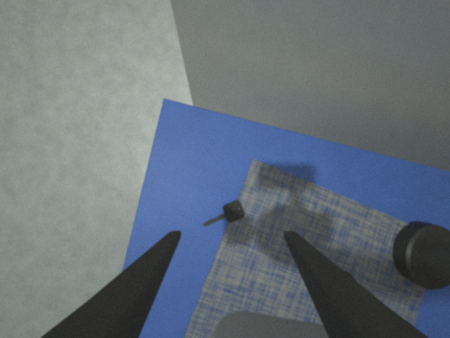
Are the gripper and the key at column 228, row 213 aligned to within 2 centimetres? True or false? False.
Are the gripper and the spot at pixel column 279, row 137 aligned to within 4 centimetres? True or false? False.
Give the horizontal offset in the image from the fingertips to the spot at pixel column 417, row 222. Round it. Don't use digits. Twenty-eight centimetres to the right.
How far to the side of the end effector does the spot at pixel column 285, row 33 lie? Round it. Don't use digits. Seven centimetres to the right.
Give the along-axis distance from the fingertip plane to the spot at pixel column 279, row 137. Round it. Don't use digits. Fourteen centimetres.
